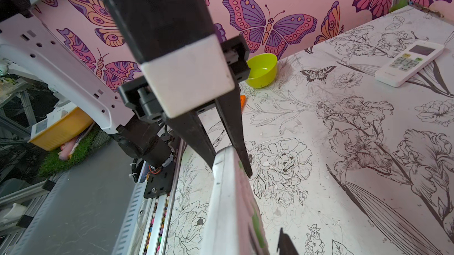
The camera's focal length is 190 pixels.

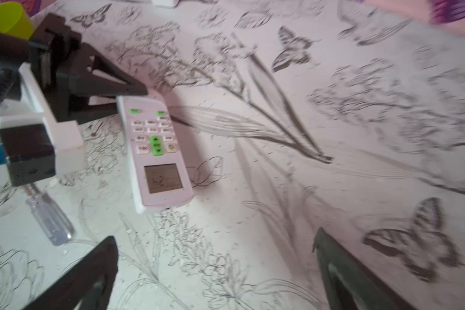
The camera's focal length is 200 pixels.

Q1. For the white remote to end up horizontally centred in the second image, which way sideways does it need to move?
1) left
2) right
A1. 2

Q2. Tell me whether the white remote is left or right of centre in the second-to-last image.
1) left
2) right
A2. 2

